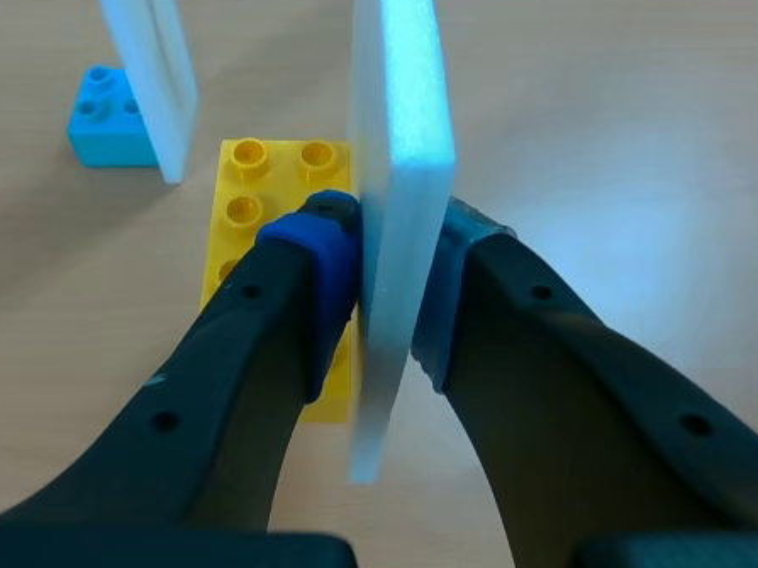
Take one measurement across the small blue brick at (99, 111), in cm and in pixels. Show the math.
Actual size ~ 3.3 cm
Edges: (85, 74), (120, 167)
Size in the image = sqrt((120 - 85)**2 + (167 - 74)**2) = 99 px
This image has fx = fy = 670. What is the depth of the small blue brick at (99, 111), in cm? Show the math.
Distance = focal length * actual size / size in the image = 670 * 3.3 / 99 = 22.3 cm
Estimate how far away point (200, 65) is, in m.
0.261
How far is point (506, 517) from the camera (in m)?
0.096
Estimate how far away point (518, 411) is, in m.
0.091
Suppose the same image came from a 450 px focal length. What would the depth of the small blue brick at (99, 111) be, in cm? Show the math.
Distance = focal length * actual size / size in the image = 450 * 3.3 / 99 = 15.0 cm
